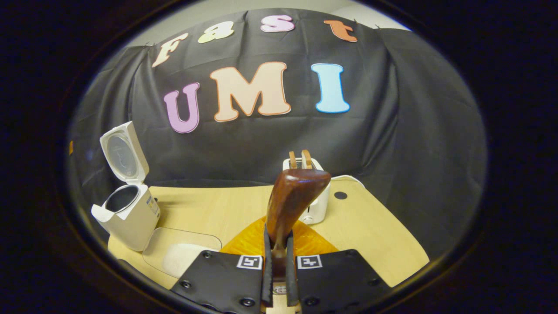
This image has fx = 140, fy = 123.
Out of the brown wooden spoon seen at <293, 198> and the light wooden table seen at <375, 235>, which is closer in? It looks like the brown wooden spoon is nearer.
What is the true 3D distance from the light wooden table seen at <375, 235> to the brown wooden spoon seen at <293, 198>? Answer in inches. I'd say 17 in.
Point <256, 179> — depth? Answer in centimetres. 78 cm, roughly.
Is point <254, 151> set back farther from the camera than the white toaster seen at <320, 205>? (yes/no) yes
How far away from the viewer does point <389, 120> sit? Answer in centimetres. The depth is 56 cm.
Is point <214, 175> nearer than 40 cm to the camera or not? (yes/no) no
